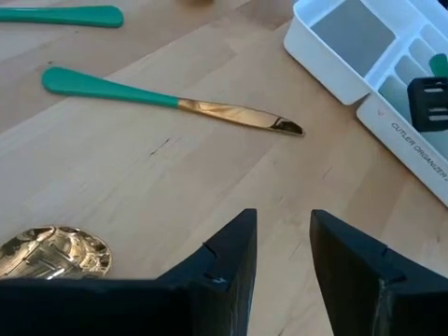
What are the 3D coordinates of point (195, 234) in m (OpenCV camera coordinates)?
(-0.021, 0.050, 0.227)

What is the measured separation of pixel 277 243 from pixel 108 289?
0.734 ft

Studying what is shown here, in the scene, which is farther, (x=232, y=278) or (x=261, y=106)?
(x=261, y=106)

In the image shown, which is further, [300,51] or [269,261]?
[300,51]

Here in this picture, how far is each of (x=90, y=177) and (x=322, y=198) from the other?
7.81 inches

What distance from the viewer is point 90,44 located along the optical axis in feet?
0.865

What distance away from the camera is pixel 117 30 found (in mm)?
279

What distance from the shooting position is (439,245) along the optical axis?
0.309 m

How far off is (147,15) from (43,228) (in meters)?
0.217

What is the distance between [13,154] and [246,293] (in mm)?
199

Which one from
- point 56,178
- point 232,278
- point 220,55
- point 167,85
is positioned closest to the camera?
point 232,278

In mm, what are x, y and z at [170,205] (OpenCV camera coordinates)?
(-40, 28, 230)

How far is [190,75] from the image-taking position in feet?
0.940

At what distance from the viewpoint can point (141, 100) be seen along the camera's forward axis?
0.255 metres

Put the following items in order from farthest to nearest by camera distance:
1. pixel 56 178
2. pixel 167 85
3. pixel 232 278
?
pixel 167 85
pixel 56 178
pixel 232 278

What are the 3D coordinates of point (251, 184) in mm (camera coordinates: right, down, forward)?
(24, 14, 261)

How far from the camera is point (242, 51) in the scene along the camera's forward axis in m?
0.324

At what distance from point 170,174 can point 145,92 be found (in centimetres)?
7.3

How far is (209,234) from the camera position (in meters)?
0.231

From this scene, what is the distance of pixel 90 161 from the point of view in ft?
0.736

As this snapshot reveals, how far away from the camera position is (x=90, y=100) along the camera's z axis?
0.798 ft

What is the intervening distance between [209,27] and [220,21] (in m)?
0.019

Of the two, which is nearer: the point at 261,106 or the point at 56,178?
the point at 56,178
